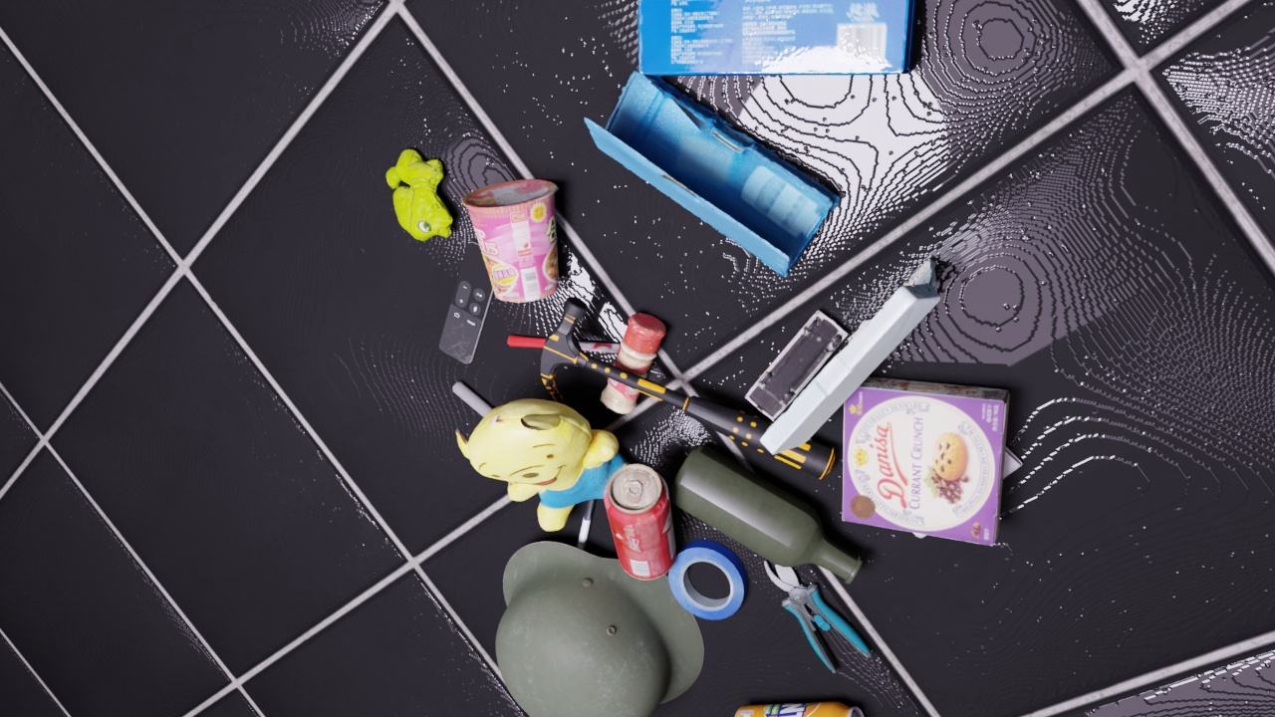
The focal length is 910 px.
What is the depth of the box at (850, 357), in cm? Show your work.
Opposite edges: (935, 275), (769, 452)
Actual size parallel to the image plane ≈ 22.0 cm
Size in pixels = √((935 − 769)² + (452 − 275)²) = 243 px
Distance = focal length × actual size / size in pixels = 910 × 22.0 / 243 = 82.4 cm
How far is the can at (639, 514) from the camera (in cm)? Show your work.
Opposite edges: (627, 464), (655, 579)
Actual size parallel to the image plane ≈ 12.7 cm
Size in pixels = √((655 − 627)² + (579 − 464)²) = 118 px
Distance = focal length × actual size / size in pixels = 910 × 12.7 / 118 = 97.9 cm
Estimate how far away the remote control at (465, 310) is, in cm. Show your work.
Opposite edges: (478, 246), (448, 355)
Actual size parallel to the image plane ≈ 13.0 cm
Size in pixels = √((478 − 448)² + (355 − 246)²) = 113 px
Distance = focal length × actual size / size in pixels = 910 × 13.0 / 113 = 104.7 cm
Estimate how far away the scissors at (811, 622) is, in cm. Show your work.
Opposite edges: (763, 561), (869, 656)
Actual size parallel to the image plane ≈ 15.6 cm
Size in pixels = √((869 − 763)² + (656 − 561)²) = 142 px
Distance = focal length × actual size / size in pixels = 910 × 15.6 / 142 = 100.0 cm
